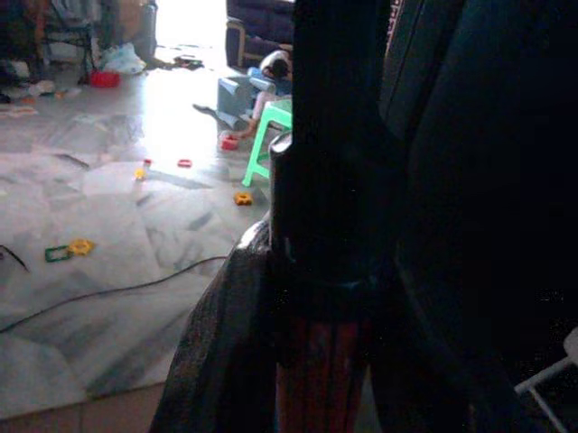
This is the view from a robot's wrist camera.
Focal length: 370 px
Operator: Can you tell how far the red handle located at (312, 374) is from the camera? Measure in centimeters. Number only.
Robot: 7.9
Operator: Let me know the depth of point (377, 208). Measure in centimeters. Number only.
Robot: 6.0
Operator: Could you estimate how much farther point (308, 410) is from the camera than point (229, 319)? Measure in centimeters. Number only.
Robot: 2.6
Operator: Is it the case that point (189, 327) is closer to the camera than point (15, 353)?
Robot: Yep
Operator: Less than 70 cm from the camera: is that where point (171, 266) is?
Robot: Nope
